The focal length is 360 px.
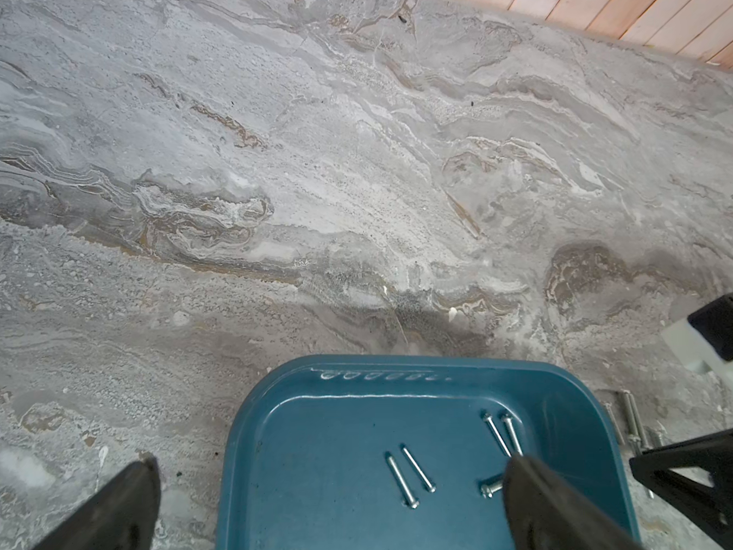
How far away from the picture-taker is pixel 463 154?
14.68 inches

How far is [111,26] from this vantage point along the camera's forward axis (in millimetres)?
291

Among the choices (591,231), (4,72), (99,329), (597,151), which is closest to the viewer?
(99,329)

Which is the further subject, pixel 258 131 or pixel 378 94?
pixel 378 94

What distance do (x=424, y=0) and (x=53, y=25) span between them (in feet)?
1.243

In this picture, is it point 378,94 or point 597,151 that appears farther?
point 597,151

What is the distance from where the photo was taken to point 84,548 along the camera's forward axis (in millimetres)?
65

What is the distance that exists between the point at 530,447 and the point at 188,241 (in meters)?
0.296

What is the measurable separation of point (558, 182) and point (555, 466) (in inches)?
10.22

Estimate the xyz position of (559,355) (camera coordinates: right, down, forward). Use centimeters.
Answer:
(16.4, 6.5, 33.6)

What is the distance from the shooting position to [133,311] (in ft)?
0.768

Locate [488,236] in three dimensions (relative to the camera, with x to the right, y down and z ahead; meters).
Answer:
(0.111, -0.034, 0.352)

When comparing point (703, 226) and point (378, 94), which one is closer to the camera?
point (378, 94)

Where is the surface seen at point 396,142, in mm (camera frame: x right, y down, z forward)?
(27, -119, 351)

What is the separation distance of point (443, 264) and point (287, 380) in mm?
171

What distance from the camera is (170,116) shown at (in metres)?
0.284

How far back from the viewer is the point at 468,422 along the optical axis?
28.7cm

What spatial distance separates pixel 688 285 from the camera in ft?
1.367

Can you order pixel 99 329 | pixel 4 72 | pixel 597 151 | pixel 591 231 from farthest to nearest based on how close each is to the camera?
1. pixel 597 151
2. pixel 591 231
3. pixel 4 72
4. pixel 99 329

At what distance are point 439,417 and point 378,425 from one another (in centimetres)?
4.8

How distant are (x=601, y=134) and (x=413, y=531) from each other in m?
0.445

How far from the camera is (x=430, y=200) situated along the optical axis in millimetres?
342

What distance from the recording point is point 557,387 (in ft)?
0.853
